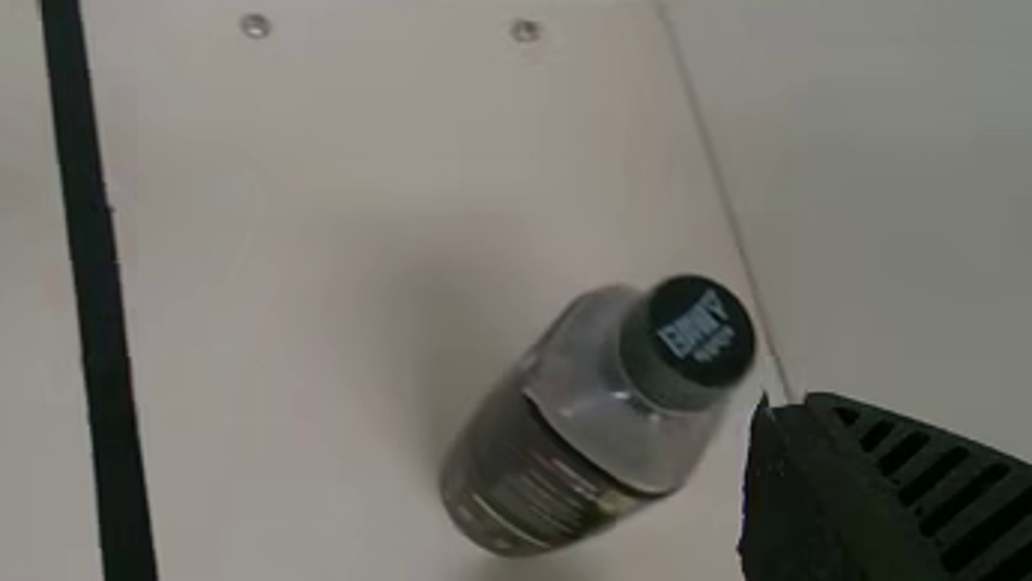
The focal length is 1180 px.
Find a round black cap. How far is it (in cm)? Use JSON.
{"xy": [686, 342], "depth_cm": 35.3}
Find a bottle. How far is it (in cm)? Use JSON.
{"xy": [593, 429], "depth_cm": 37.8}
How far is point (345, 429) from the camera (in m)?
0.488
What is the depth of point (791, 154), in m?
0.552
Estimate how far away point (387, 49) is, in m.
0.572
